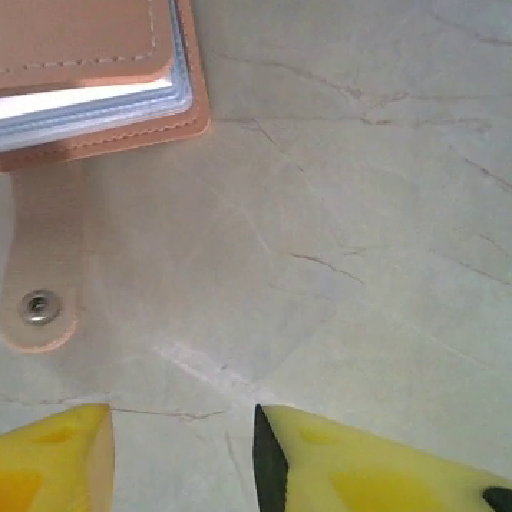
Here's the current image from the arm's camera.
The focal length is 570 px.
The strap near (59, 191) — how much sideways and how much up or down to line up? 0.039 m left, 0.002 m up
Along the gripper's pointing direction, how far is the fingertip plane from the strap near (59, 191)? ~0.096 m
